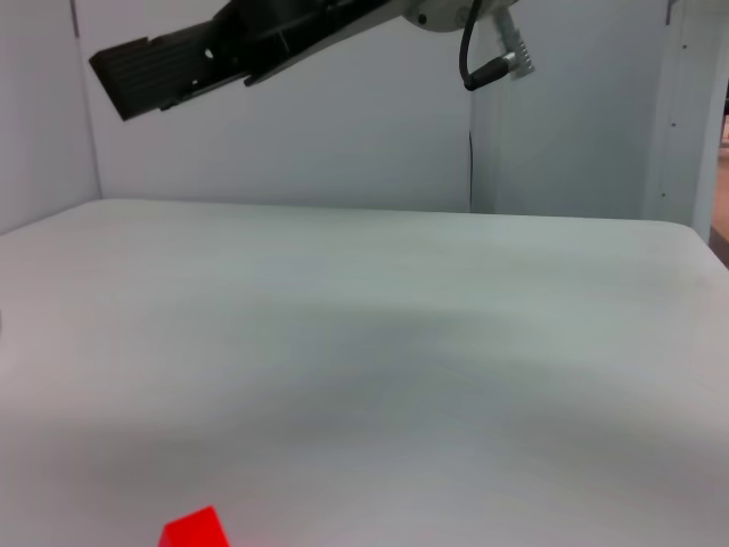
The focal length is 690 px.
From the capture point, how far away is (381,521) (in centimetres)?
25.1

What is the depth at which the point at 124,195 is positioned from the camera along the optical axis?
2.496ft

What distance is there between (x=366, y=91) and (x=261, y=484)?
1.621ft

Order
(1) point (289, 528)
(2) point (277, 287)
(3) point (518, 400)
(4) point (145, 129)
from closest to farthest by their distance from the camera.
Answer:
(1) point (289, 528)
(3) point (518, 400)
(2) point (277, 287)
(4) point (145, 129)

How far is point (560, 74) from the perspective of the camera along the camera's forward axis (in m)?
0.660

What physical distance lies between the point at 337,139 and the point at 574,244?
0.266 metres

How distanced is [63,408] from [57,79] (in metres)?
0.468

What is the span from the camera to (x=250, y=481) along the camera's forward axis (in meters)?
0.274

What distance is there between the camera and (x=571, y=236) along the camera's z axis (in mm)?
590

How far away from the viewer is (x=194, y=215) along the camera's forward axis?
26.84 inches

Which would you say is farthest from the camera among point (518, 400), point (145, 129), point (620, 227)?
point (145, 129)

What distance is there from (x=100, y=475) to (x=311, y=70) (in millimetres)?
500

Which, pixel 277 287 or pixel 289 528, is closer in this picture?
pixel 289 528

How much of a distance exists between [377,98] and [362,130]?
34mm

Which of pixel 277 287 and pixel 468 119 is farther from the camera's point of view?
pixel 468 119

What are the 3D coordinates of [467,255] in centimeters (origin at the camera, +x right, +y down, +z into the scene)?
(8.7, -1.8, 54.6)

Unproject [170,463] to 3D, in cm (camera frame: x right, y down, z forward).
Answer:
(-7.7, 7.6, 28.7)

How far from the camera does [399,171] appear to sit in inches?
27.88

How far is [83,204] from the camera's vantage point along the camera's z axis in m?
0.733

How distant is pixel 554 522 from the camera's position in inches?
9.80

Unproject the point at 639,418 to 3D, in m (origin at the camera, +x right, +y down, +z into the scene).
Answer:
(0.126, 0.063, 0.313)

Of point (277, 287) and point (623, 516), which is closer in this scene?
point (623, 516)

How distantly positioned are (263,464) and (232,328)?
0.144 m
